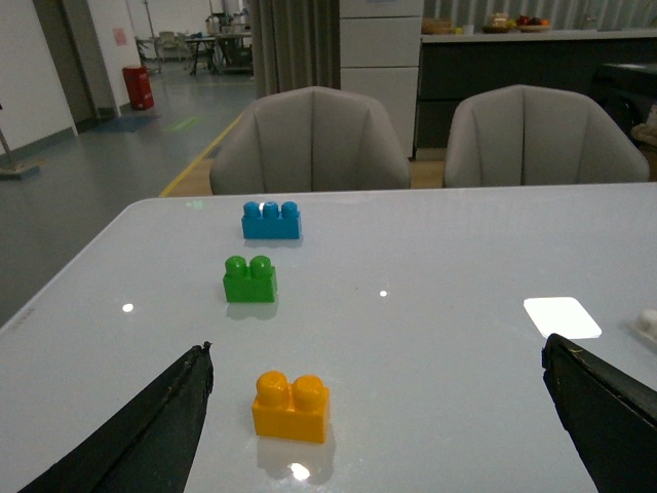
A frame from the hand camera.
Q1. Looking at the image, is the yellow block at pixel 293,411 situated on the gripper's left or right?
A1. Left, no doubt.

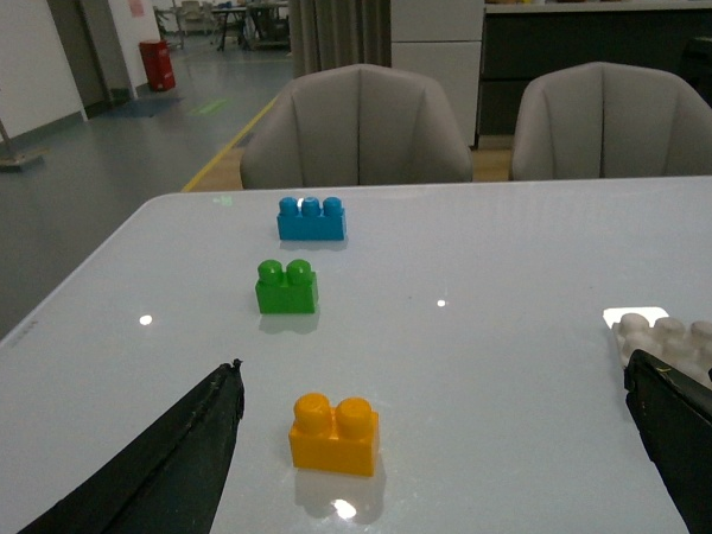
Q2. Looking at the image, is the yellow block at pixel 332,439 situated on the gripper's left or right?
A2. Left, no doubt.

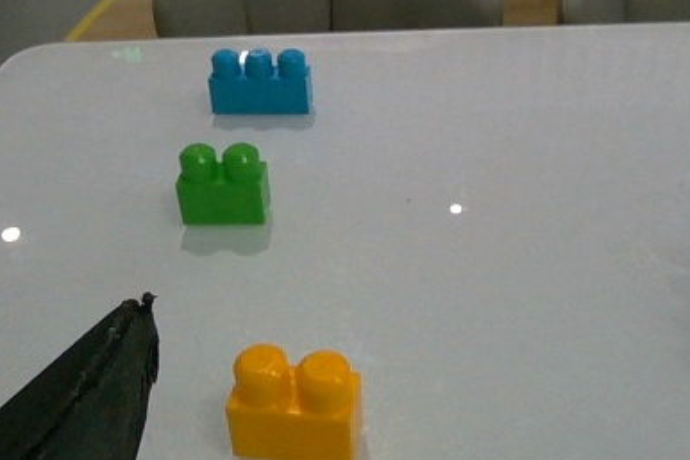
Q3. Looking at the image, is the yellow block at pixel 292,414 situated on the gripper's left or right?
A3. Left, no doubt.

